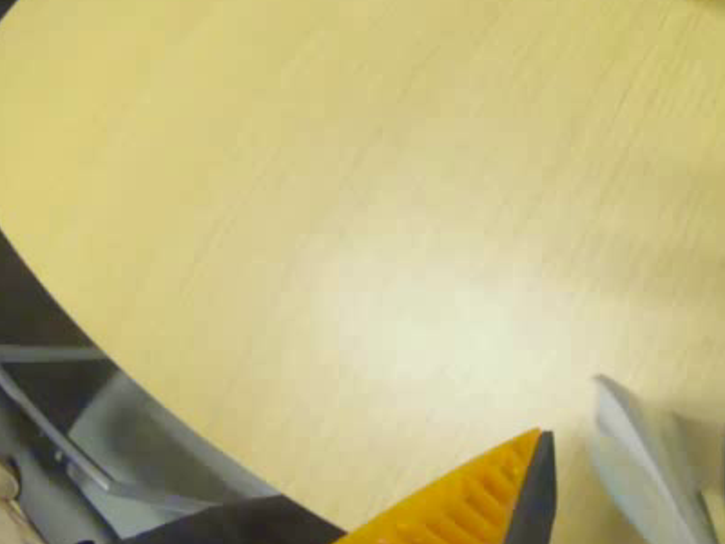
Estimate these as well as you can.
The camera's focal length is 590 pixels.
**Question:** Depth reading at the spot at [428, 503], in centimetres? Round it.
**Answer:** 12 centimetres

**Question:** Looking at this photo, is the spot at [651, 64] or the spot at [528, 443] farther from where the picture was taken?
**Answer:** the spot at [651, 64]

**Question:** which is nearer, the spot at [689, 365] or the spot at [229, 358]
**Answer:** the spot at [689, 365]

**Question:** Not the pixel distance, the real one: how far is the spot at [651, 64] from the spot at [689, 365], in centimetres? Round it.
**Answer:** 13 centimetres

